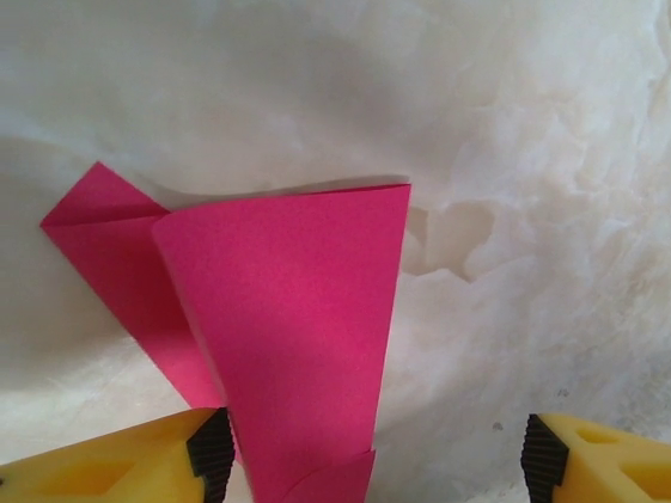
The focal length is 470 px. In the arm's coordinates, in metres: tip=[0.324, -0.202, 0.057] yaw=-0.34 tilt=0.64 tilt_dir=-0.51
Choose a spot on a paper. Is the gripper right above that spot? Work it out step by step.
Paper: pixel (282, 282)
Spot straight below the gripper: (287, 327)
Gap right in the image ≈ 0.000 m
Gap up in the image ≈ 0.014 m
Image right, in the arm's axes = (cos(yaw), sin(yaw)) = (cos(-0.34), sin(-0.34)) = (0.943, -0.333)
Image up, in the arm's axes = (-sin(yaw), cos(yaw)) = (0.333, 0.943)
Move = gap right × image right + gap up × image up = 0.000 × (0.943, -0.333) + 0.014 × (0.333, 0.943) = (0.005, 0.013) m
Goal = tip + move = (0.324, -0.202) + (0.005, 0.013) = (0.329, -0.189) m
Distance to move = √(0.005² + 0.013²) = 0.014 m
Lined up (within 0.02 m)? 0.014 < 0.02, so yes
